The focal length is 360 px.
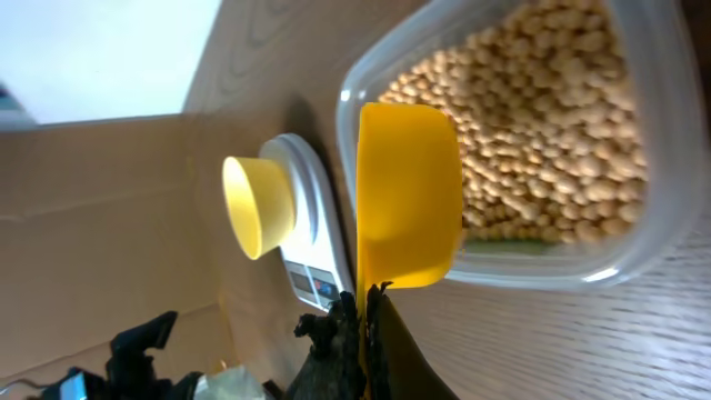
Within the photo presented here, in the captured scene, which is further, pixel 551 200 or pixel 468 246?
pixel 468 246

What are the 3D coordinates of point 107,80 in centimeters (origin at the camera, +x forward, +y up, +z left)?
(78.7, 25.9, 53.9)

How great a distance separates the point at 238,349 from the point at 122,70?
83.9cm

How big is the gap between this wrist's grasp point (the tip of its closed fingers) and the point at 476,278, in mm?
87

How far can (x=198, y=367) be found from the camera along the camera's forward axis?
43.28 inches

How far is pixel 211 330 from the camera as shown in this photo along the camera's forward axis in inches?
44.38

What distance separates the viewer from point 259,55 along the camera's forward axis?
19.56 inches

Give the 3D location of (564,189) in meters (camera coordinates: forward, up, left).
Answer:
(0.139, 0.003, -0.083)

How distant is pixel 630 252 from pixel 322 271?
13.23 inches

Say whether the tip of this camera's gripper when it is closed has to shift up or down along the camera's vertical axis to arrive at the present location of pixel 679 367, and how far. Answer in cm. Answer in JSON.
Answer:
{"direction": "down", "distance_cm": 4.2}

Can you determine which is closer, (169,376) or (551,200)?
(551,200)

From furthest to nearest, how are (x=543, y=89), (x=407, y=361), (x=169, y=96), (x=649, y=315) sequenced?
(x=169, y=96) > (x=649, y=315) > (x=543, y=89) > (x=407, y=361)

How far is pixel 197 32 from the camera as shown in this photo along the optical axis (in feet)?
2.188

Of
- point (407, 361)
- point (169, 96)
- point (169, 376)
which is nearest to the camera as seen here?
point (407, 361)

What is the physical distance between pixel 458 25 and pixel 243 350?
1096 millimetres

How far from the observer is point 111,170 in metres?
1.020

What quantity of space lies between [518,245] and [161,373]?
3.948 ft

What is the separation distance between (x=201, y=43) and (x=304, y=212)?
525mm

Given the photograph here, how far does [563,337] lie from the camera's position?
206 millimetres

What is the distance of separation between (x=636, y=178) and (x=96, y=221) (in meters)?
1.188

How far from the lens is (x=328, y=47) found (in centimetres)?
35.0

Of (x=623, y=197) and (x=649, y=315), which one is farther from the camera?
(x=649, y=315)

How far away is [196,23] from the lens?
2.086ft

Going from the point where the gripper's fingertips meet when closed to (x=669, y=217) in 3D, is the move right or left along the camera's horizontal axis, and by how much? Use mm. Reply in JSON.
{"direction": "right", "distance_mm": 86}

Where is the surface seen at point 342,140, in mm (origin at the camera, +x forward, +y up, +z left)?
(222, 35, 6)

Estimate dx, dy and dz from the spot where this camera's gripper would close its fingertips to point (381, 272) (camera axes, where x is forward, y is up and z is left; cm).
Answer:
(1.0, 1.3, -0.9)

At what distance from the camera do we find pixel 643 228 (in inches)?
3.99
